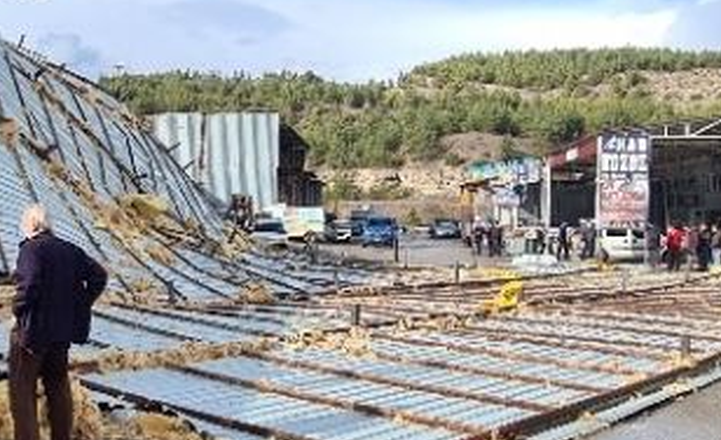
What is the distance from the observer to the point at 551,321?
15.8 m

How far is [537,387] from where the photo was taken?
1014 cm

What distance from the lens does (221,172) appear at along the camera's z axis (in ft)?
153

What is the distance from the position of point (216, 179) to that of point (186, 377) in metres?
36.9

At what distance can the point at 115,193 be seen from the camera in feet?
75.2

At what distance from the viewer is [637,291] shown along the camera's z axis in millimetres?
22074

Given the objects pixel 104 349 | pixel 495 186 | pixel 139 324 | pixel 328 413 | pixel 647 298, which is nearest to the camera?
pixel 328 413

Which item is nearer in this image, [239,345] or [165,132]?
[239,345]

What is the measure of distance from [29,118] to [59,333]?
632 inches

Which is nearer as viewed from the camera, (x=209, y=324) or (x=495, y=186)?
(x=209, y=324)

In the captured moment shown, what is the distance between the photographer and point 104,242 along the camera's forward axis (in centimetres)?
1847

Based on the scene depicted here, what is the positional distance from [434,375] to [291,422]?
270 cm

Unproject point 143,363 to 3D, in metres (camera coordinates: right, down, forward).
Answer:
(-2.04, 1.36, 10.20)

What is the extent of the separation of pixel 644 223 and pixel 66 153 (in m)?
16.3

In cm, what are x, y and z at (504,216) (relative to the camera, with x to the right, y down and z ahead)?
(639, -16, 5162)

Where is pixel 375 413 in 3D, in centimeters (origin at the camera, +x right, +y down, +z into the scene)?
(10, 148, 858)

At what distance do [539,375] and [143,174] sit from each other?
17.4 meters

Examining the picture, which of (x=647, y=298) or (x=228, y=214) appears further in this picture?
(x=228, y=214)

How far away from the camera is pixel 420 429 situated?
26.5ft

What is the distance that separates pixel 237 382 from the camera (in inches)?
378

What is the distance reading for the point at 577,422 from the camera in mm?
8810

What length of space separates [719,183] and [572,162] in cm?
623

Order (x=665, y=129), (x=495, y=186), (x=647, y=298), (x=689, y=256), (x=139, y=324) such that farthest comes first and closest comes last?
(x=495, y=186), (x=665, y=129), (x=689, y=256), (x=647, y=298), (x=139, y=324)
